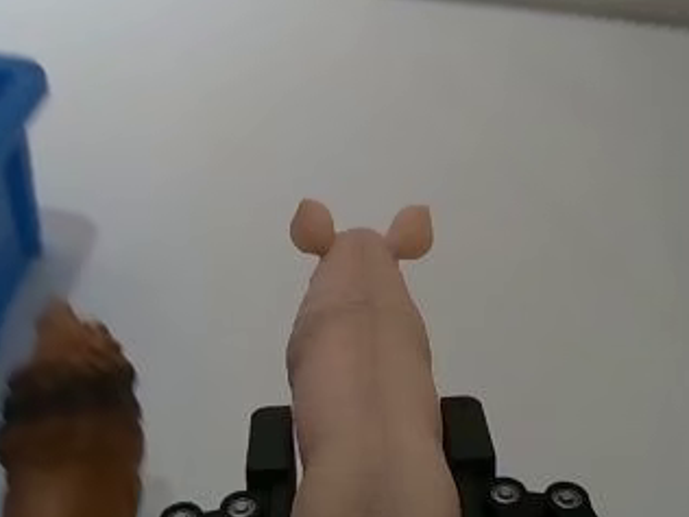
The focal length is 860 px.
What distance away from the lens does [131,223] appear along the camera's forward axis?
0.351 m

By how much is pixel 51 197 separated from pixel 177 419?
5.11 inches

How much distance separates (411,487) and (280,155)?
0.868 ft

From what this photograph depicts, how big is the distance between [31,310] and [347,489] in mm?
198

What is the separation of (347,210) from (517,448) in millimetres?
131

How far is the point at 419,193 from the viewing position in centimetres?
38.1

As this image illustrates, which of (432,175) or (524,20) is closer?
(432,175)

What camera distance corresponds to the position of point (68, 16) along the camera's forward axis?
1.555ft

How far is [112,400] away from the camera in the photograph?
203 mm

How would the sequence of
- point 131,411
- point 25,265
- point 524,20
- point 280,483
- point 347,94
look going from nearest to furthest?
point 280,483, point 131,411, point 25,265, point 347,94, point 524,20

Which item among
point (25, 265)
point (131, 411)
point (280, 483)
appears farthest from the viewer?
point (25, 265)

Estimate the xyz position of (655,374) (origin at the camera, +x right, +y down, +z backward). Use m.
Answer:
(0.112, 0.042, -0.312)

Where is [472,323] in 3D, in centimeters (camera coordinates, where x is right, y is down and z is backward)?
(4.8, 2.4, -32.4)

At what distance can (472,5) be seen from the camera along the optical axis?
20.60 inches

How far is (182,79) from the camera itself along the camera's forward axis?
0.435 meters

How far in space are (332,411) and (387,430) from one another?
0.035ft

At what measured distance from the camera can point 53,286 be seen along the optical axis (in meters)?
0.320

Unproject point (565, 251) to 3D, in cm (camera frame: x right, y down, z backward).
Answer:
(9.3, -0.3, -36.0)

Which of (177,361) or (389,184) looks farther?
(389,184)

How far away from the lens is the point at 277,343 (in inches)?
12.21

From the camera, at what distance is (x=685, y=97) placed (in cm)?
46.0

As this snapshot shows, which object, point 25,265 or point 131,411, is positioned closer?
point 131,411

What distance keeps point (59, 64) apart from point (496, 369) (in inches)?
10.84
